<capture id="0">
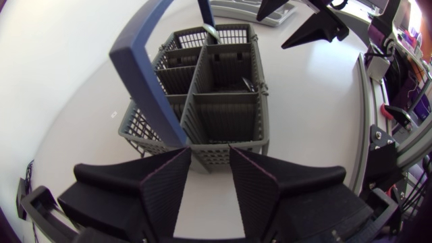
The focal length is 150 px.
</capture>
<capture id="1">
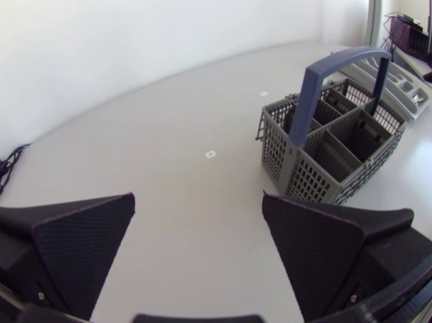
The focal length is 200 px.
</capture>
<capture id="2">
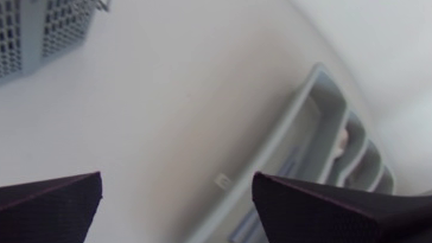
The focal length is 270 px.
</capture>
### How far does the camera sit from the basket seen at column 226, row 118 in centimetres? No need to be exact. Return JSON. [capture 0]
{"answer_cm": 20}

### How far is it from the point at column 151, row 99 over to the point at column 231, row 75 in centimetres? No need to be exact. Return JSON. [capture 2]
{"answer_cm": 13}

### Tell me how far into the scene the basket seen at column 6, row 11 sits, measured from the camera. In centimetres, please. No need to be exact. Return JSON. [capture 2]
{"answer_cm": 13}

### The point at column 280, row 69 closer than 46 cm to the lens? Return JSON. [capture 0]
{"answer": true}

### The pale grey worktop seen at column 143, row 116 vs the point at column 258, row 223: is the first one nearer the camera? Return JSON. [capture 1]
{"answer": false}

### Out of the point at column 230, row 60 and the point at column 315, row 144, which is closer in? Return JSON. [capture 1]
{"answer": "point at column 315, row 144"}

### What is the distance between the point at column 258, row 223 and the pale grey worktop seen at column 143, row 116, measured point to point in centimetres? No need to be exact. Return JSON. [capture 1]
{"answer_cm": 38}

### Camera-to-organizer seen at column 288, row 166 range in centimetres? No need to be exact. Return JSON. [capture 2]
{"answer_cm": 35}

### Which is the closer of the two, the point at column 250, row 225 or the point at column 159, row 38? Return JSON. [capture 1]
{"answer": "point at column 250, row 225"}

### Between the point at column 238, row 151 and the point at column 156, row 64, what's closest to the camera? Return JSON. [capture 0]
{"answer": "point at column 238, row 151"}

